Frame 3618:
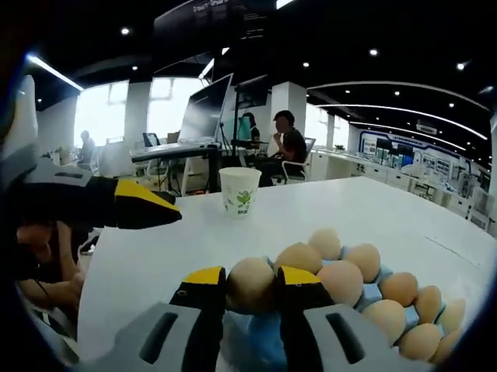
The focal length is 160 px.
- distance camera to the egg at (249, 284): 0.3 feet
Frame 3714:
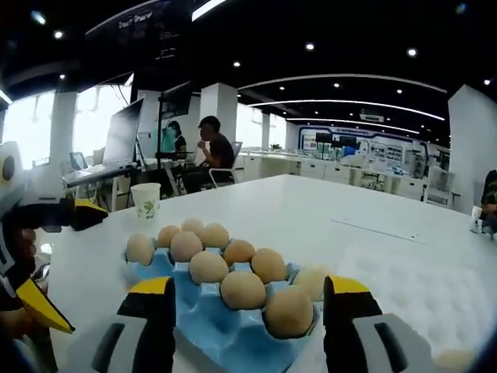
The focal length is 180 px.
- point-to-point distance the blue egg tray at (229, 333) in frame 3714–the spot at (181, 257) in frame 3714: 0.3 feet
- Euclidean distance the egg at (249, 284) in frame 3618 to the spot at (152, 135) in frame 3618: 7.7 feet
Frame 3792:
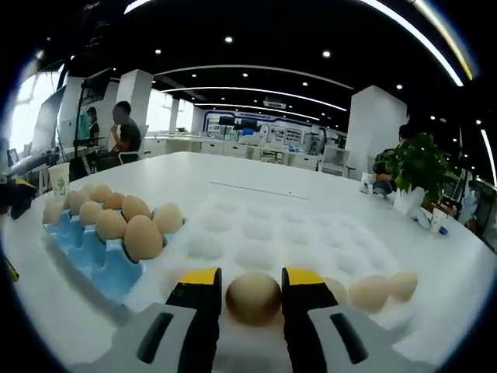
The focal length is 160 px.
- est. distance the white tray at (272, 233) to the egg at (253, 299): 0.4 feet
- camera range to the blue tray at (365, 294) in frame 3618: 0.3 feet
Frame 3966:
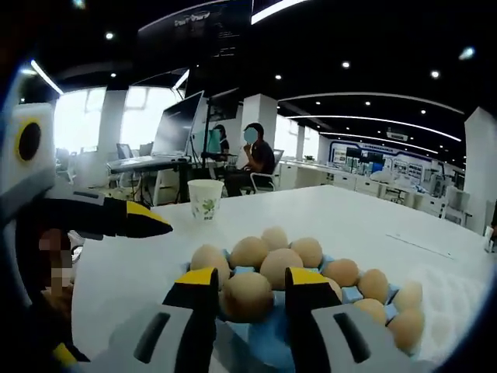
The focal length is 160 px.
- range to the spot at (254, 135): 6.0 feet
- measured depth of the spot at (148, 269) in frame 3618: 0.5 feet
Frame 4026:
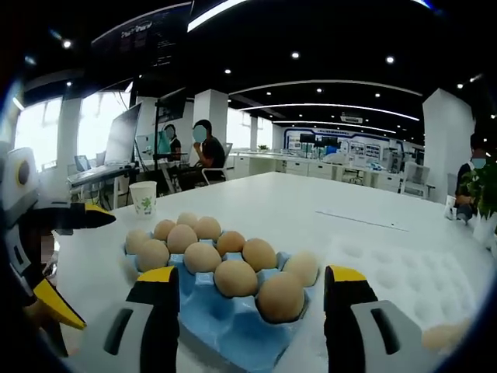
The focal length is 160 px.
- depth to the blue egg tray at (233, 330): 0.3 feet
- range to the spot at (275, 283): 0.4 feet
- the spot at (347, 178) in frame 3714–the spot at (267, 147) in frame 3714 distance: 13.4 feet
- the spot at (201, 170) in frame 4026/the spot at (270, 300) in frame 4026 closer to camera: the spot at (270, 300) in frame 4026
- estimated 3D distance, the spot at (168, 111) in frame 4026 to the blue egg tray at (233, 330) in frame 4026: 6.0 feet
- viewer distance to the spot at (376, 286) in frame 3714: 0.4 feet
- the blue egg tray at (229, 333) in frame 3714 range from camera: 0.3 feet
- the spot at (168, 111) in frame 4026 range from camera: 4.6 feet
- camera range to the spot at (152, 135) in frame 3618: 6.0 feet
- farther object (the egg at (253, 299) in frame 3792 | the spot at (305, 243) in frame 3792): the spot at (305, 243) in frame 3792
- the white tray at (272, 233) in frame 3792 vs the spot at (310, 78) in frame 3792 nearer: the white tray at (272, 233) in frame 3792
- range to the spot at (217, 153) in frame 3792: 8.6 feet
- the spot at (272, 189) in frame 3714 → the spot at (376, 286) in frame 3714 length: 1.9 feet
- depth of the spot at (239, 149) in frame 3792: 8.5 feet
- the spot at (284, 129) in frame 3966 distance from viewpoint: 17.5 feet
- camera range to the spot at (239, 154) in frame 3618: 6.4 feet
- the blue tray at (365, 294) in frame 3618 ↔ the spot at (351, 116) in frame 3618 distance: 23.0 feet
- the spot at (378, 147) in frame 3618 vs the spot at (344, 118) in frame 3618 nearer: the spot at (378, 147) in frame 3618
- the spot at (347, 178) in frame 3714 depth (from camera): 7.4 feet
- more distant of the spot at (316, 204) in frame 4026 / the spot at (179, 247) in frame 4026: the spot at (316, 204) in frame 4026
